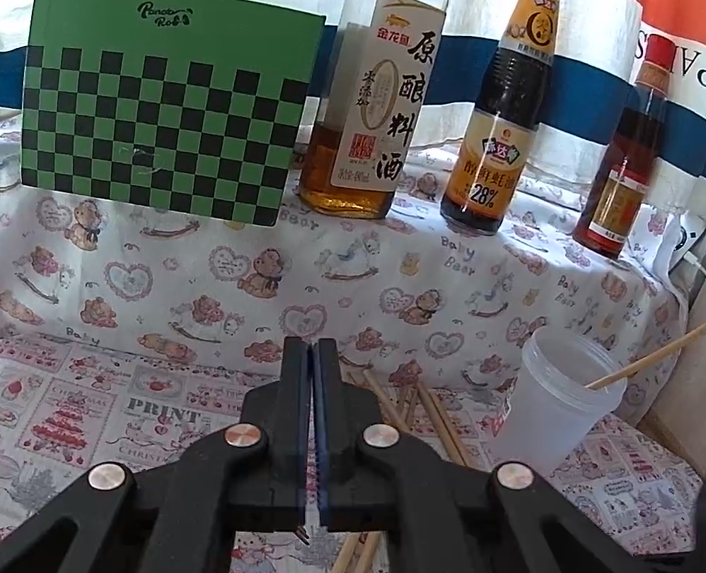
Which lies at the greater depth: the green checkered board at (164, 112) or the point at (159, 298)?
The point at (159, 298).

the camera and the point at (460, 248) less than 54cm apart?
Yep.

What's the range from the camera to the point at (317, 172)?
30cm.

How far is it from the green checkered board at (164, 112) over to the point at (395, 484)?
22cm.

